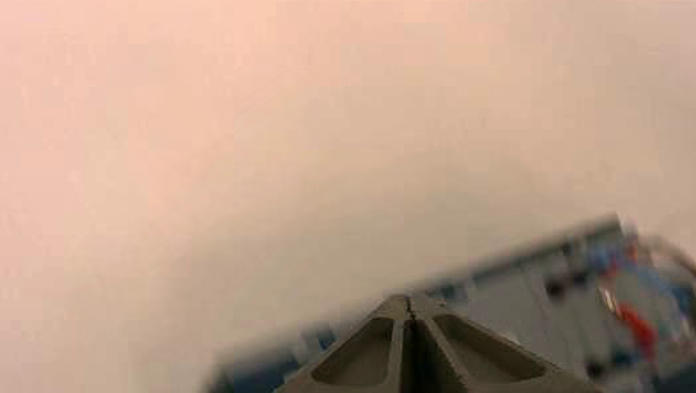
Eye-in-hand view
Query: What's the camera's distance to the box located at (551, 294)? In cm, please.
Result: 36.6cm
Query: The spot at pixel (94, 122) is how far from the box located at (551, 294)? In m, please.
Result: 0.304m
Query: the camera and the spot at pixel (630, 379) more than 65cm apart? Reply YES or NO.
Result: NO
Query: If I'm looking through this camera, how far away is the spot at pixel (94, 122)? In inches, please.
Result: 13.9in
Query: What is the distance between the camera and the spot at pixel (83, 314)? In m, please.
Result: 0.306m
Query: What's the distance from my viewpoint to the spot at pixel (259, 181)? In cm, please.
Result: 36.9cm
